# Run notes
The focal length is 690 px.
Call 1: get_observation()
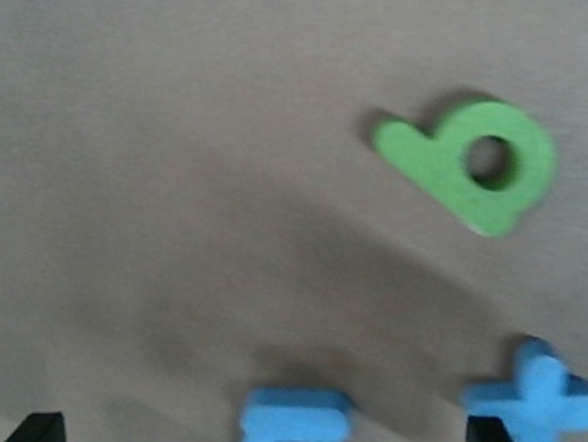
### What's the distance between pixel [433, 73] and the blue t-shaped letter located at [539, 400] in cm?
7.4cm

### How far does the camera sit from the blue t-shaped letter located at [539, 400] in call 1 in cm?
15.0cm

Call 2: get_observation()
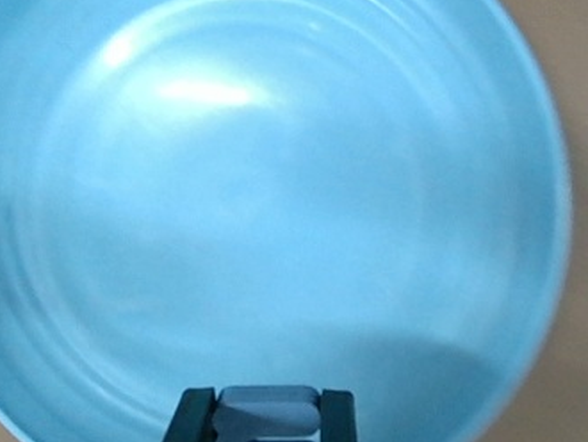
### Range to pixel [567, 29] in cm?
21.4cm

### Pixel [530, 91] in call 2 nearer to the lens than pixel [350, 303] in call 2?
Yes

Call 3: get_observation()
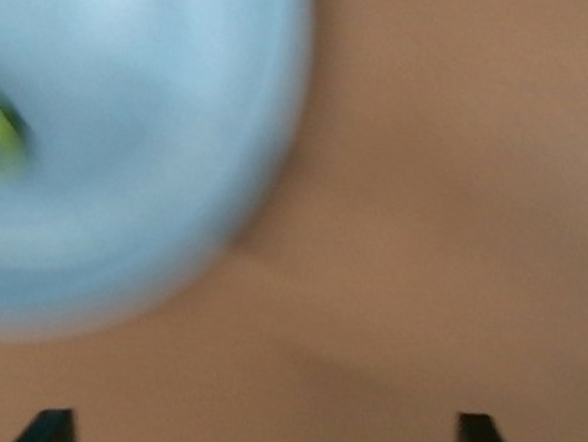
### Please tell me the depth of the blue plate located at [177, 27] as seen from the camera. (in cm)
21.3cm

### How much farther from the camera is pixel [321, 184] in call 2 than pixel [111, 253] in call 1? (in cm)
7.1cm

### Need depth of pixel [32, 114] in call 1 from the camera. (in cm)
14.5cm

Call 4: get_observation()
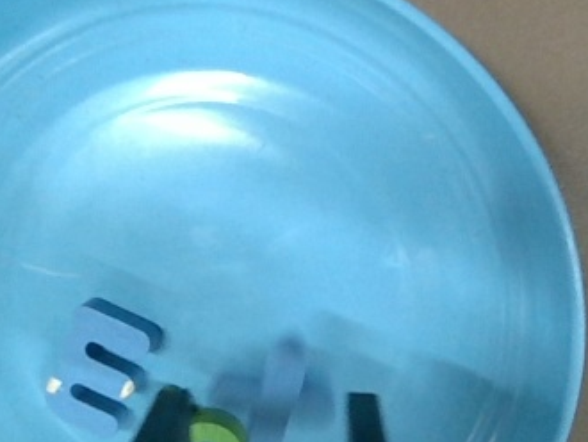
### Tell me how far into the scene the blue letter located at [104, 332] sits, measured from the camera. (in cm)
19.9cm

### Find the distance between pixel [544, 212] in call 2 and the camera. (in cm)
20.3cm

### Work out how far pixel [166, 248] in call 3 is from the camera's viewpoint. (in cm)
20.9cm

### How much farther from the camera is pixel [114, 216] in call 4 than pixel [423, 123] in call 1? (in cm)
5.7cm

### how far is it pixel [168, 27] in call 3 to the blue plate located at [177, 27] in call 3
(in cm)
0.3cm

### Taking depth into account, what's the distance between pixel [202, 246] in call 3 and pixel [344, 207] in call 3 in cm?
5.1cm

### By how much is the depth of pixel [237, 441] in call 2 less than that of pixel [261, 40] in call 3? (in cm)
5.1cm

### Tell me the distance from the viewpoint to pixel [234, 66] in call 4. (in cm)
18.3cm

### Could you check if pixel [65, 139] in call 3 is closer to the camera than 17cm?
No

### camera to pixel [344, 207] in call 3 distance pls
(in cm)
23.4cm

